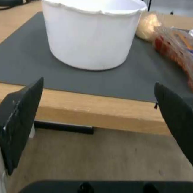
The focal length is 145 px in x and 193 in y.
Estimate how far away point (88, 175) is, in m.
0.975
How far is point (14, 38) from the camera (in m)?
0.360
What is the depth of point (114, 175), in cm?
98.9
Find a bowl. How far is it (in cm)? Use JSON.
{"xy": [90, 29], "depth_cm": 23.9}
